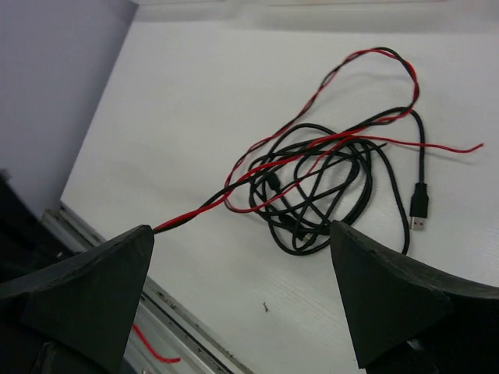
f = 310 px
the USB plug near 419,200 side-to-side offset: 6.9 inches to the right
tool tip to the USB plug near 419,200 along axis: 4.2 inches
